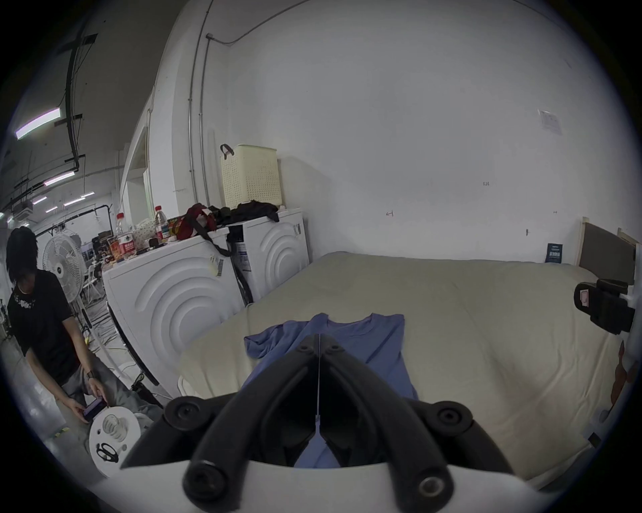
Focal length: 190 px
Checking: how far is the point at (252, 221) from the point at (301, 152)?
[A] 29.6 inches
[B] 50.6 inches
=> A
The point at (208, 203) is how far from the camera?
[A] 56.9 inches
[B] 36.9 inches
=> A
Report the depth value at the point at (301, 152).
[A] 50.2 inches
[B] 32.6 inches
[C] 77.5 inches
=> A
